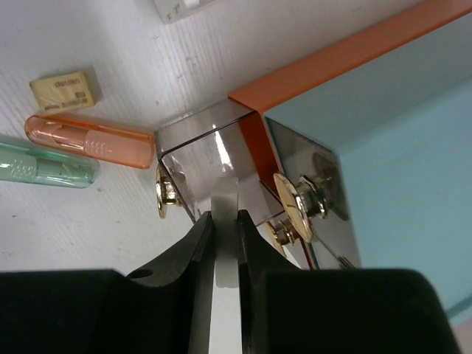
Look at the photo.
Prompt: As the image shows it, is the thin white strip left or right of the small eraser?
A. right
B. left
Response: A

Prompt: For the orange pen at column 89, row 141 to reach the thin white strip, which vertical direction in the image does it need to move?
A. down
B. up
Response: A

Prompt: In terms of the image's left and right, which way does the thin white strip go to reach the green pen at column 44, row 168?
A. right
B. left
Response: B

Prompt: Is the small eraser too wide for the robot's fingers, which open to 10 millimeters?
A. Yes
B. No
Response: A

